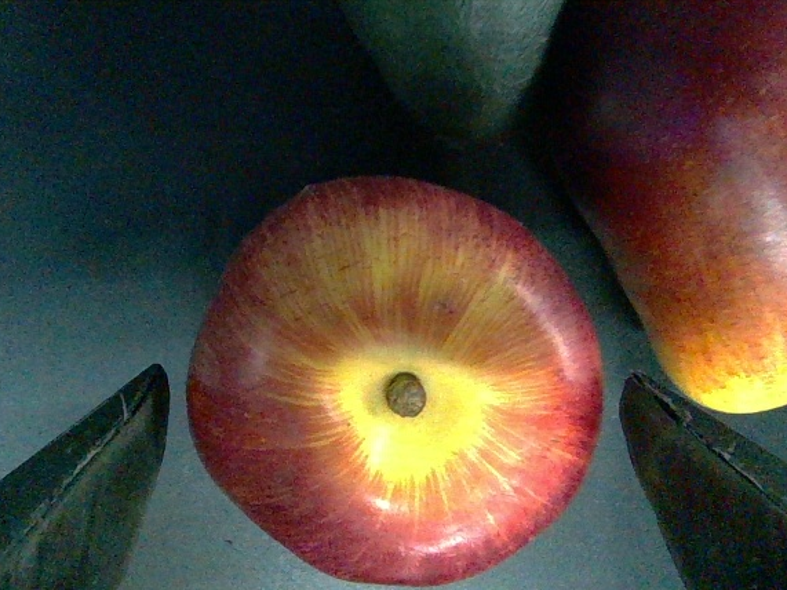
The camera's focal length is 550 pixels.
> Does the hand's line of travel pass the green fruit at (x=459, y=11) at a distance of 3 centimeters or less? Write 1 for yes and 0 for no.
0
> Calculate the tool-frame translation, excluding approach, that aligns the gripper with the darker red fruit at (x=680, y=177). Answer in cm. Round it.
6 right and 3 up
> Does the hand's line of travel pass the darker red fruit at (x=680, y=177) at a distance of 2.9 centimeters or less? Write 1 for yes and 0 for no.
0
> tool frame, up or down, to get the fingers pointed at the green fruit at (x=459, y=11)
up
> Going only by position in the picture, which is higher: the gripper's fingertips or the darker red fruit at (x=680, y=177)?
the darker red fruit at (x=680, y=177)
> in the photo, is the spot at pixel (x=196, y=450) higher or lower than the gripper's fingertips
lower
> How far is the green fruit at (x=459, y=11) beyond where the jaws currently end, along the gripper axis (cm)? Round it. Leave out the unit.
4
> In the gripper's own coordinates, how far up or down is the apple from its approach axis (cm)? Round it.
1 up
